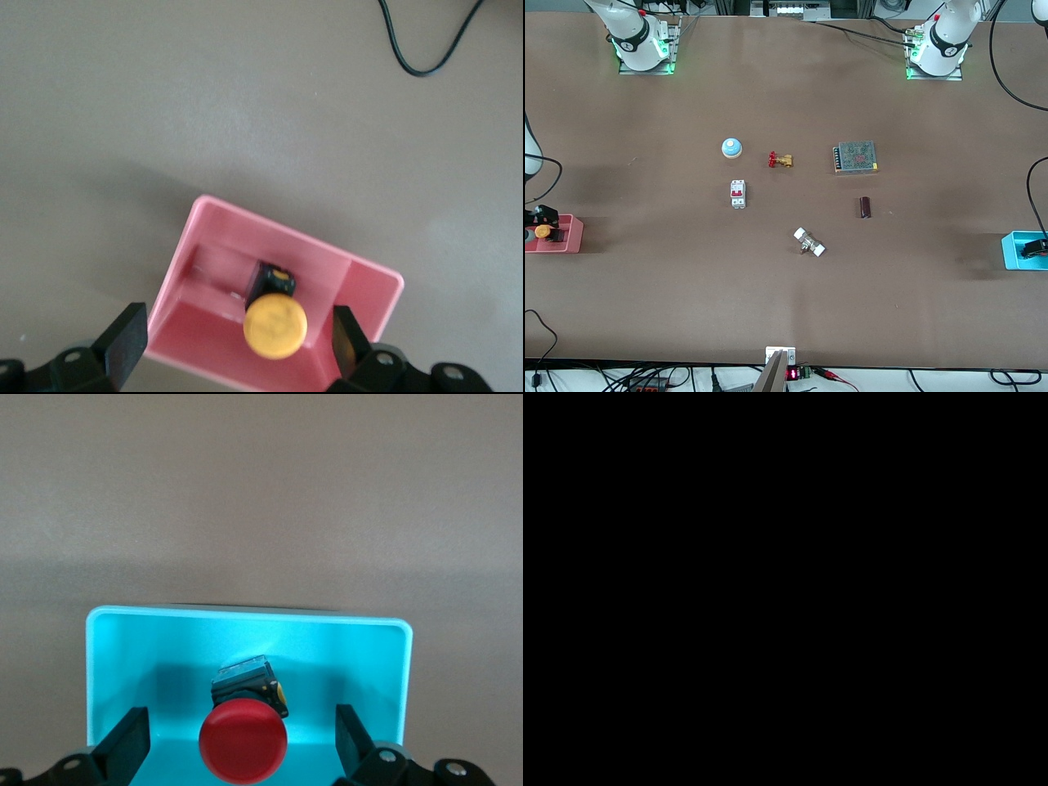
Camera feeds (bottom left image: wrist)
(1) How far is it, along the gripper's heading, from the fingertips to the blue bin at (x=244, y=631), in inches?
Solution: 1.9 in.
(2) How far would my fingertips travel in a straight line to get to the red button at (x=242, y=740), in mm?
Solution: Distance is 29 mm.
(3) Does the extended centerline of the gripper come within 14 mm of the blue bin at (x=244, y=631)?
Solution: Nope.
